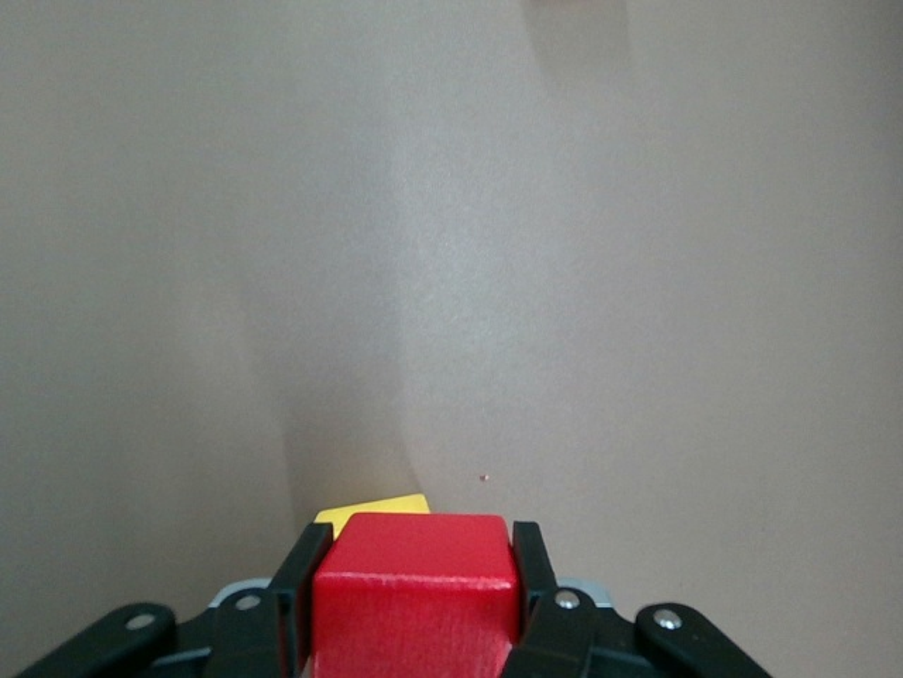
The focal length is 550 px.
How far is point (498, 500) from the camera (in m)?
0.27
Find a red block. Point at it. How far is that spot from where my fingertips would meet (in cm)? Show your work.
Where the fingertips would meet: pixel (421, 552), depth ≈ 16.4 cm
Red block: pixel (415, 592), depth ≈ 12.8 cm
Forward = object depth - fingertip depth = 12.8 - 16.4 = -3.6 cm
Right of the fingertips ≈ 0.1 cm
Down from the fingertips ≈ -0.4 cm
Straight-line distance = √(forward² + right² + down²) = √((-3.6)² + 0.1² + (-0.4)²) = 3.6 cm
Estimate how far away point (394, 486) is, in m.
0.26
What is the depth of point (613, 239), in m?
0.28
